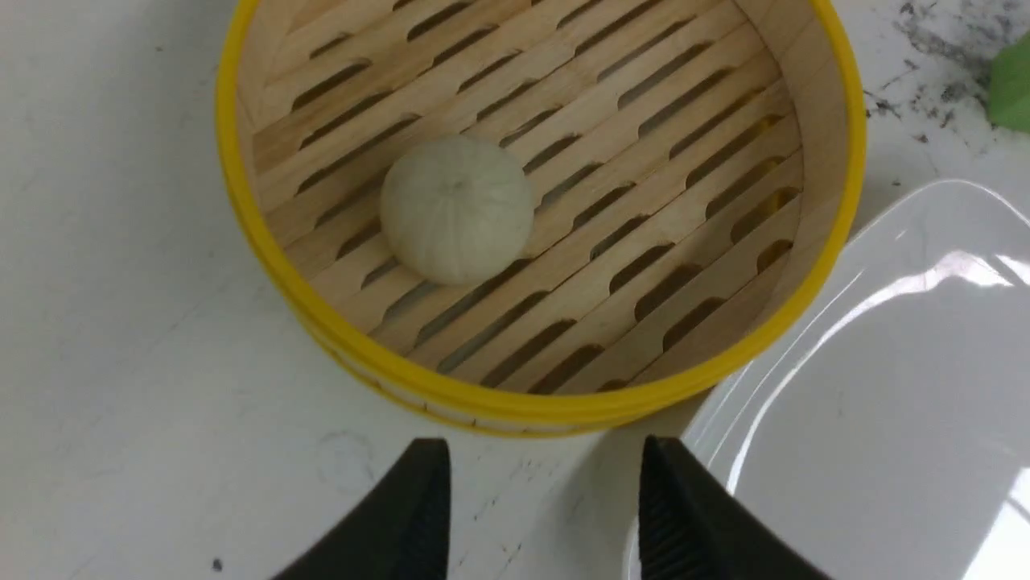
(1) Give your best guess for how wide the bun is. Roughly is fine.
Solution: about 2 inches
